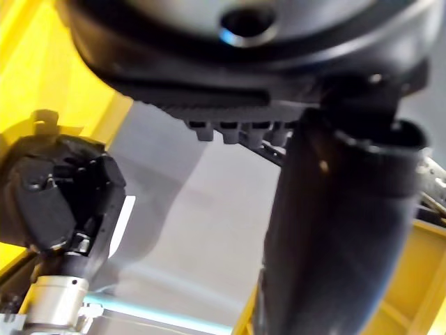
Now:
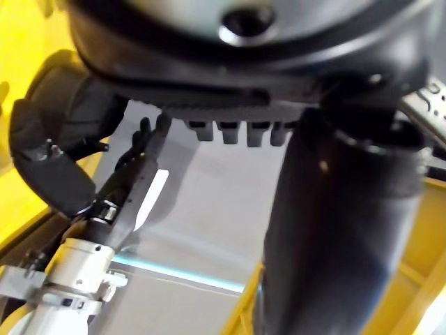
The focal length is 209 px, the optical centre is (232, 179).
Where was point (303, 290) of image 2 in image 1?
on the gripper
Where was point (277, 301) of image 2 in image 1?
on the gripper
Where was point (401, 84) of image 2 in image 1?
on the gripper
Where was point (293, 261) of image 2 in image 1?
on the gripper
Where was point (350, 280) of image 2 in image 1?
on the gripper
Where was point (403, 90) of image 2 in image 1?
on the gripper
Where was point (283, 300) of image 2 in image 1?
on the gripper
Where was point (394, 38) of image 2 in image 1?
on the gripper
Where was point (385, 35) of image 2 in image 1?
on the gripper
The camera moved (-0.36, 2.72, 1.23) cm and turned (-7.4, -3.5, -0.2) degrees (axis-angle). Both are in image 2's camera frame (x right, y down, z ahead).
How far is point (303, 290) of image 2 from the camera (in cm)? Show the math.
Match in image 1: it moves with the camera, so can't triangulate
Depth ≈ 5.6 cm
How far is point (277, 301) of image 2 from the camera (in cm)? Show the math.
Match in image 1: it moves with the camera, so can't triangulate
Depth ≈ 6.4 cm
